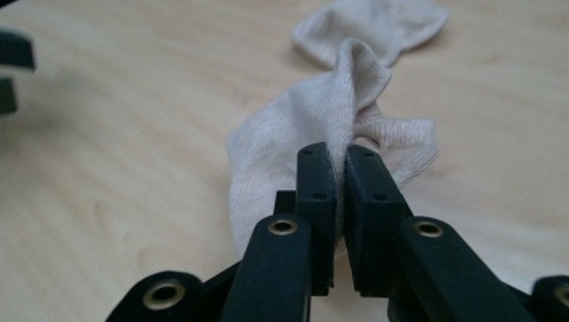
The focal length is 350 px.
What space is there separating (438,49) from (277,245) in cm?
22.6

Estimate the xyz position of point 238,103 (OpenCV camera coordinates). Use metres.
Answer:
(-0.030, -0.038, 0.236)

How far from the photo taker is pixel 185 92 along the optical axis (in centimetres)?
25.2

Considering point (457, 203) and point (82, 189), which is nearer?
point (457, 203)

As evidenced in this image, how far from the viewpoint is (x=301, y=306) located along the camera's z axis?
0.051 meters

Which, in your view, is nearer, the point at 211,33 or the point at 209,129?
the point at 209,129

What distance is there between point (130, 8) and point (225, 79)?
0.166m

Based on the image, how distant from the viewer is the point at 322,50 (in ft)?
0.770

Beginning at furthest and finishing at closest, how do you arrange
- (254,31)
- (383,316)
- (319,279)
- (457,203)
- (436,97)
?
(254,31) → (436,97) → (457,203) → (383,316) → (319,279)

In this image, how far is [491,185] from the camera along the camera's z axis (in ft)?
0.550

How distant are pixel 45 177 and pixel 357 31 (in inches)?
8.52

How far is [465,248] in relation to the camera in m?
0.061

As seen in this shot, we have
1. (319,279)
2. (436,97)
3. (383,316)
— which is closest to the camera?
(319,279)

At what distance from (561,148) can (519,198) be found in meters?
0.042

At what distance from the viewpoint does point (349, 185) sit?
9.0 centimetres

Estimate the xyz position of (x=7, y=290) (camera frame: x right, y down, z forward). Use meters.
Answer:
(-0.136, 0.064, 0.180)

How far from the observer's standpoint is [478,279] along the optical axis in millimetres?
54

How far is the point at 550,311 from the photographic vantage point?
52mm

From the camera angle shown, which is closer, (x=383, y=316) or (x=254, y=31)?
(x=383, y=316)

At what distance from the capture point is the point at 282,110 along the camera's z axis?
0.475ft

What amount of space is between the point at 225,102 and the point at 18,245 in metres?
0.140

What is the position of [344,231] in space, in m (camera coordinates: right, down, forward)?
(0.017, 0.019, 0.094)

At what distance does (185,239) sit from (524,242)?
0.159m
